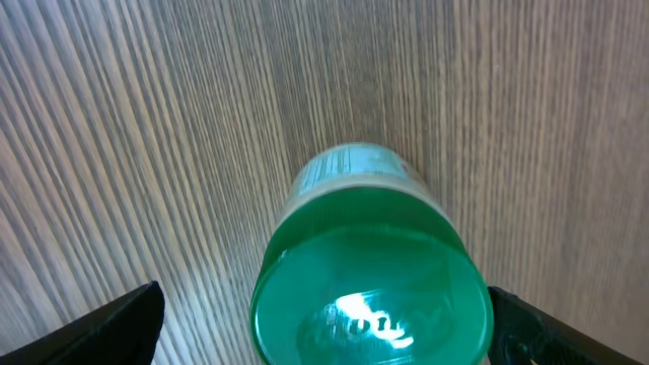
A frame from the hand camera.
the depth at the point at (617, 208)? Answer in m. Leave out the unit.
0.165
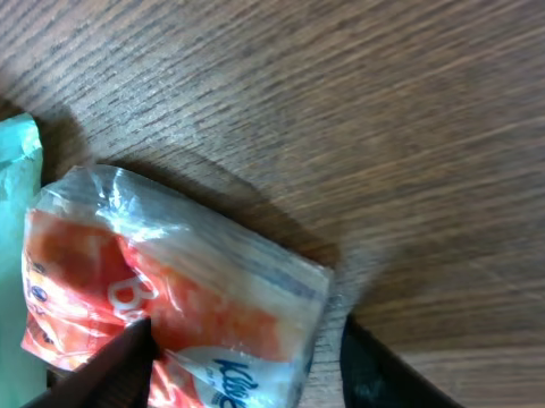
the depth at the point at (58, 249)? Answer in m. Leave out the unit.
0.083
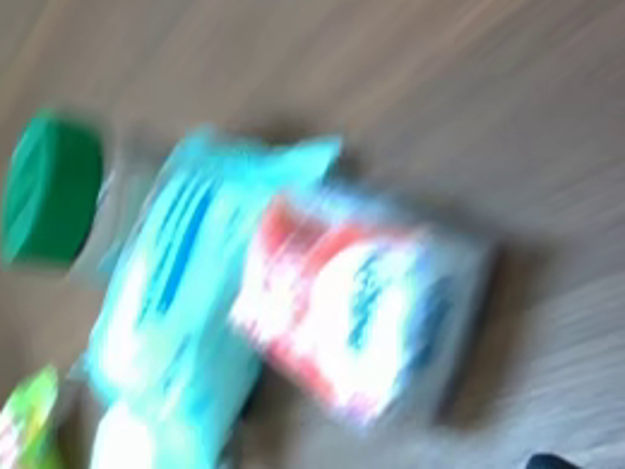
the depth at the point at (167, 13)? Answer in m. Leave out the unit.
0.444
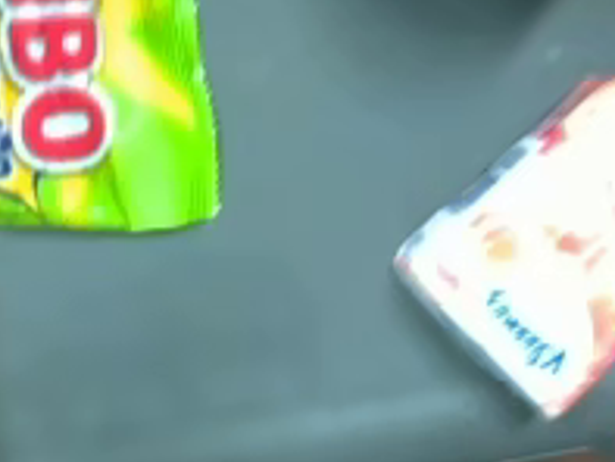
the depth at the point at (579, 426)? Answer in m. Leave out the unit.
0.278
